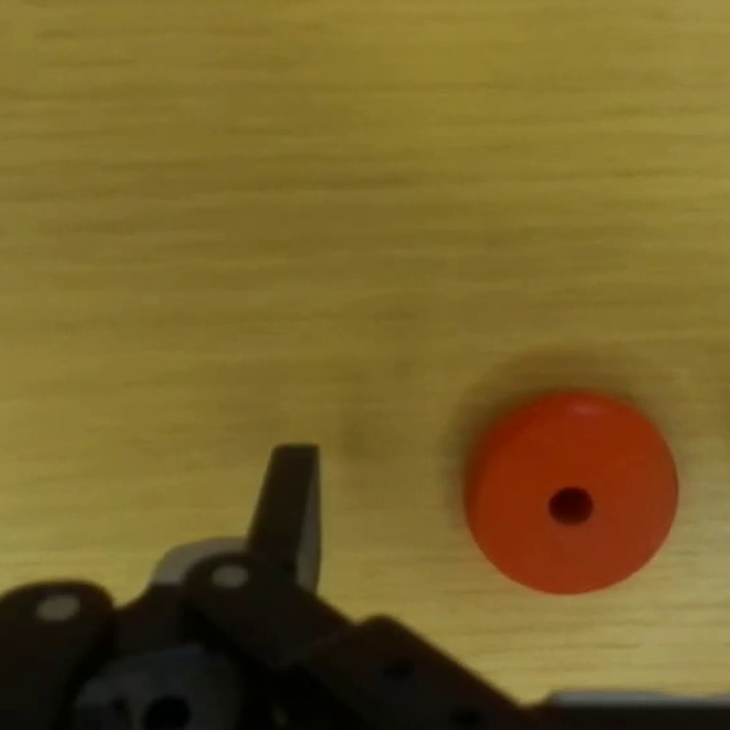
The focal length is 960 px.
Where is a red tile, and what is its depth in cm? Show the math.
Pixel: (573, 468)
Edge pixels: (463, 492), (678, 492)
Size in the image = 678 - 463 = 215 px
True size: about 3.7 cm
Depth = focal length * true size / size in the image = 960 * 3.7 / 215 = 16.5 cm
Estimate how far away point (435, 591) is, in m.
0.183
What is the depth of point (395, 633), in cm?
9.7
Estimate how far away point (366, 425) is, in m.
0.171
